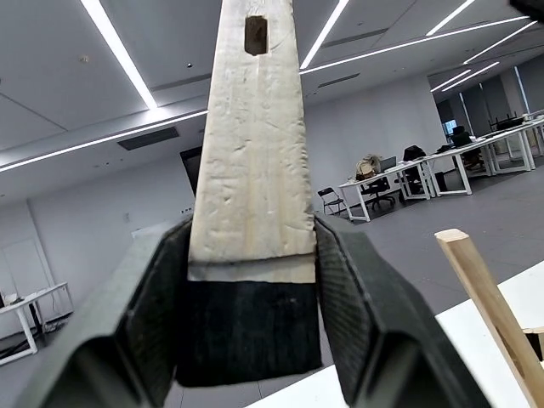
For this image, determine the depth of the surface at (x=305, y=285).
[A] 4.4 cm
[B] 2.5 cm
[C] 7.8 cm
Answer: [C]
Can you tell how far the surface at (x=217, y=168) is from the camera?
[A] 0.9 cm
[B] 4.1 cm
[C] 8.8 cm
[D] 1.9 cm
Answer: [C]
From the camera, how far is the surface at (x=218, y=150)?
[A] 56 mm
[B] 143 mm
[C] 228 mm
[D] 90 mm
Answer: [D]
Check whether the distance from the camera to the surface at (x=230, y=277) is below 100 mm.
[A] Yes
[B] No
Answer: [A]
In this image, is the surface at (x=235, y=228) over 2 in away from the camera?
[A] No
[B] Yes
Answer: [B]
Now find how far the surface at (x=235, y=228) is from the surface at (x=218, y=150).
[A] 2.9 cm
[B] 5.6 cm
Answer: [A]
